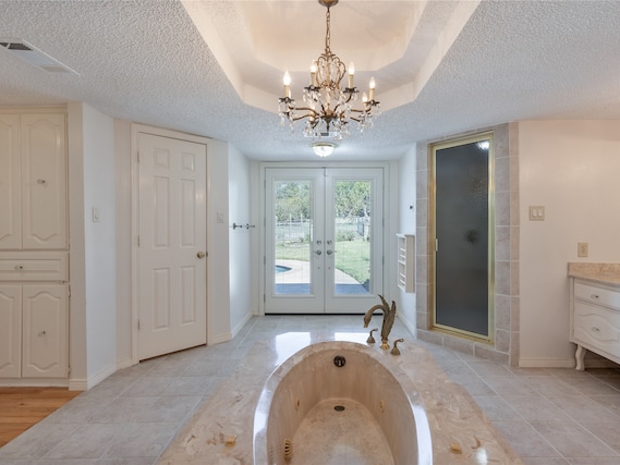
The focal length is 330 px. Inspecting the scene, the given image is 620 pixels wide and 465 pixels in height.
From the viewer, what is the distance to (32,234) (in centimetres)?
265

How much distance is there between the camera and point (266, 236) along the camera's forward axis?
4.71 m

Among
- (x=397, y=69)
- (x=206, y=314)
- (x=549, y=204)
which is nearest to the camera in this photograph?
(x=397, y=69)

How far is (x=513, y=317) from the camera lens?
2.91 m

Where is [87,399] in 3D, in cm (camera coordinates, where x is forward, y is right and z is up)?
(248, -162, -122)

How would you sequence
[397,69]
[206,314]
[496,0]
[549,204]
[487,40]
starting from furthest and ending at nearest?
[206,314] → [549,204] → [397,69] → [487,40] → [496,0]

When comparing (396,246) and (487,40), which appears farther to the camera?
(396,246)

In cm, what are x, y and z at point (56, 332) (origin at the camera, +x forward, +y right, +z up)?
(265, -198, -78)

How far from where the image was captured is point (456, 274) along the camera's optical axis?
3.37 metres

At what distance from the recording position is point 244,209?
4.39 metres

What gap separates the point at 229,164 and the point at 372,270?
241 centimetres

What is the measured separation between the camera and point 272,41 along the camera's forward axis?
86.8 inches

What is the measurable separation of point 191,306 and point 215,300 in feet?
0.82

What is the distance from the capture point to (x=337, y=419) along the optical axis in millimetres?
2022

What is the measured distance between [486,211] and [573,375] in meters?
1.56

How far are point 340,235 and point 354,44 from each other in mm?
2795

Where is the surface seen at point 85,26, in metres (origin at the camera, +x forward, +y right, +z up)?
(1.60, -1.06, 0.97)

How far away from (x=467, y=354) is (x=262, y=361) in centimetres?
225

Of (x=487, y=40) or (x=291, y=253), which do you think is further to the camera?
(x=291, y=253)

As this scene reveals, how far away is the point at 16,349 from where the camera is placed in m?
2.66

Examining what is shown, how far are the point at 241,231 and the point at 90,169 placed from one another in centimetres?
184

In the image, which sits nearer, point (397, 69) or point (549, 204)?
point (397, 69)

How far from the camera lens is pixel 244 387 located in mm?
1633
